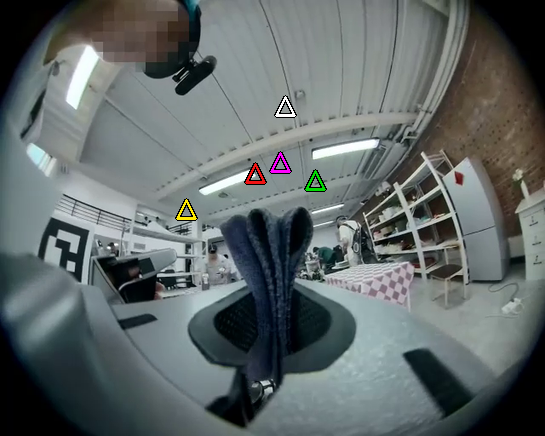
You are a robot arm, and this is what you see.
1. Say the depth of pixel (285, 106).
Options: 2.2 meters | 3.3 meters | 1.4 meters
1.4 meters
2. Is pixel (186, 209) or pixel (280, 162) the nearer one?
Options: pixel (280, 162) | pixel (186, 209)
pixel (280, 162)
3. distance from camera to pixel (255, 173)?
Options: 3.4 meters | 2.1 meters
2.1 meters
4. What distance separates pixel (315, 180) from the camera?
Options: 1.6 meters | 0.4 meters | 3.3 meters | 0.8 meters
3.3 meters
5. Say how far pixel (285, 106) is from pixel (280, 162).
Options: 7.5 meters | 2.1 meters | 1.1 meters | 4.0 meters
1.1 meters
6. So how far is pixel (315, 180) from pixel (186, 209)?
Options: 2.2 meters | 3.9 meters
3.9 meters
